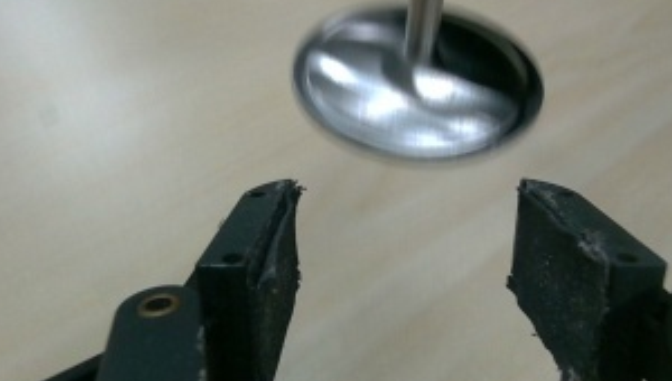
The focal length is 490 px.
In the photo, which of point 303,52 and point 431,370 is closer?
point 431,370

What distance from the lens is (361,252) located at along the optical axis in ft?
0.692

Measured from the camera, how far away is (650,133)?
0.847 ft

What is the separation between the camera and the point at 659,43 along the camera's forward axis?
1.036 feet

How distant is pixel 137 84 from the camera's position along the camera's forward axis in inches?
11.36

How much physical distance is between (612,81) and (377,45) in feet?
0.485

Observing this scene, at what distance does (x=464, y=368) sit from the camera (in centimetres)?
17.9

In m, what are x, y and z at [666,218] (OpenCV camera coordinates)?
(0.157, 0.013, 0.220)

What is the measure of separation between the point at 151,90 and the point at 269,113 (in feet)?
0.237

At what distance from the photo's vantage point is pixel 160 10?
34.4 cm

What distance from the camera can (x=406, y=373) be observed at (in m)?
0.178

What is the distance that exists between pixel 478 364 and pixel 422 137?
0.119 meters

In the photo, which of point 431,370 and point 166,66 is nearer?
point 431,370

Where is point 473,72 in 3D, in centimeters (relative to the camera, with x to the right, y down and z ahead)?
(8.3, -7.1, 28.7)

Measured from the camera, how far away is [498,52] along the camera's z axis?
30.1 centimetres

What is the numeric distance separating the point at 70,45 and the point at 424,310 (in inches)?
10.82

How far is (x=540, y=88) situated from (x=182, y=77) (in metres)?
0.213

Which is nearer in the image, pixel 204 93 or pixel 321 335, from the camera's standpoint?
pixel 321 335

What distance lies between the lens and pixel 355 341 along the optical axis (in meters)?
0.185

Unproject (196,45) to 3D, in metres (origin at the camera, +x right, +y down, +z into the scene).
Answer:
(-0.089, -0.092, 0.315)

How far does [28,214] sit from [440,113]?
207 mm
